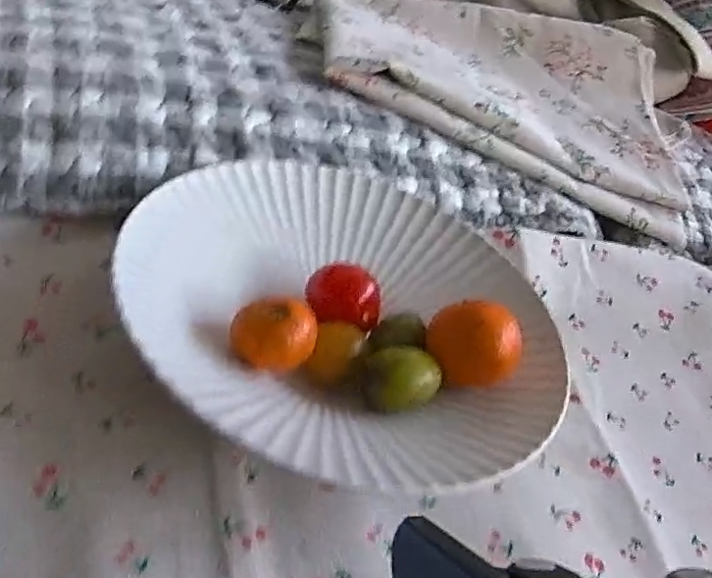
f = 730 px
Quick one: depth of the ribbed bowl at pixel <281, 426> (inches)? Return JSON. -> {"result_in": 11}
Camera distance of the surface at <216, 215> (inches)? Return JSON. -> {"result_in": 14}
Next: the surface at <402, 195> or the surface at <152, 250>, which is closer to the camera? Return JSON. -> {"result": "surface at <152, 250>"}
